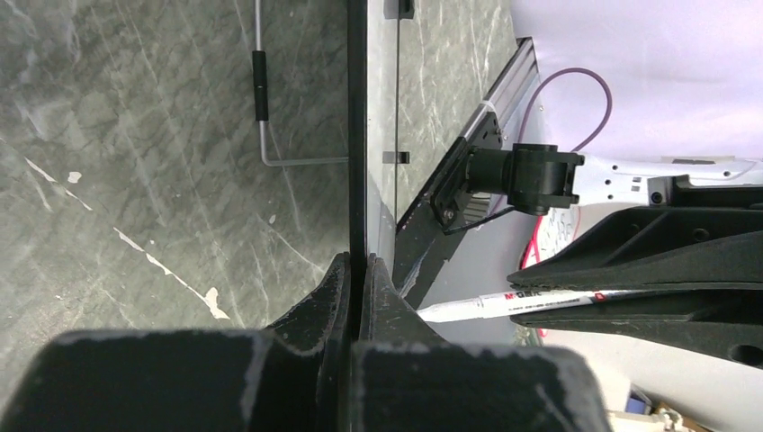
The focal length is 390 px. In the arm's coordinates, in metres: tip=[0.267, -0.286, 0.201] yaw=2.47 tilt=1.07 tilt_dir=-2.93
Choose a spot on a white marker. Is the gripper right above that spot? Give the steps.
White marker: pixel (520, 301)
Going straight down, the gripper lands at: (169, 215)
Offset right in the picture ≈ 0.053 m
Offset up in the picture ≈ -0.020 m
Picture right, in the arm's axes = (cos(yaw), sin(yaw)) = (cos(2.47), sin(2.47)) = (-0.783, 0.622)
Picture up, in the arm's axes = (-sin(yaw), cos(yaw)) = (-0.622, -0.783)
Move = offset right × picture right + offset up × picture up = 0.053 × (-0.783, 0.622) + (-0.020) × (-0.622, -0.783) = (-0.029, 0.049) m
Goal = tip + move = (0.267, -0.286) + (-0.029, 0.049) = (0.238, -0.237) m
Length of the move = √((-0.029)² + 0.049²) = 0.057 m
Lined up (within 0.02 m)? 0.057 ≥ 0.02, so no
